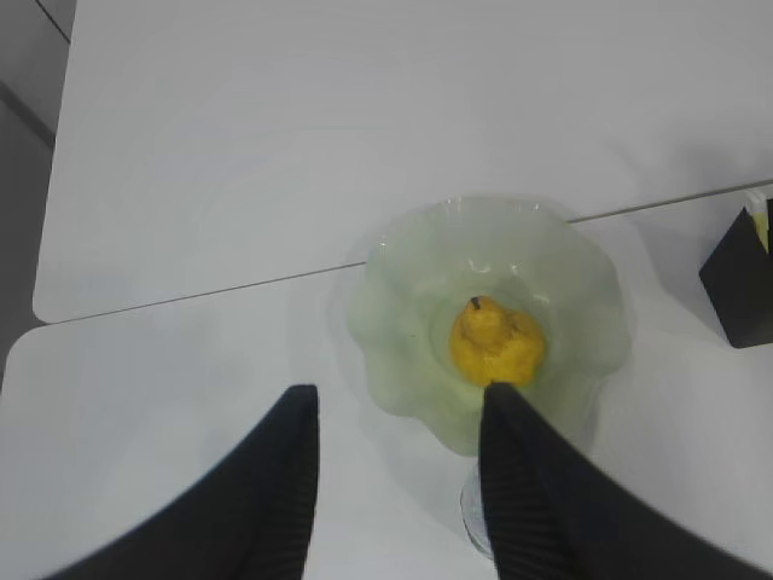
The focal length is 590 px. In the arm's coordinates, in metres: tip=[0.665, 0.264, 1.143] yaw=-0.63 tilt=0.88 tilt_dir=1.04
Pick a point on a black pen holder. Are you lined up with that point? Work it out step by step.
Black pen holder: pixel (737, 274)
Going straight down, the gripper lands at: (445, 556)
Error right in the image ≈ 0.227 m
Error up in the image ≈ 0.189 m
Image right, in the arm's axes = (cos(yaw), sin(yaw)) = (cos(-0.63), sin(-0.63)) = (0.808, -0.589)
Image up, in the arm's axes = (-sin(yaw), cos(yaw)) = (0.589, 0.808)
Move = error right * image right + error up * image up = 0.227 * (0.808, -0.589) + 0.189 * (0.589, 0.808) = (0.295, 0.019) m
Target = tip + move = (0.665, 0.264) + (0.295, 0.019) = (0.960, 0.283) m
Distance to move = sqrt(0.295^2 + 0.019^2) = 0.296 m
Lined up (within 0.02 m)? 0.296 >= 0.02, so no
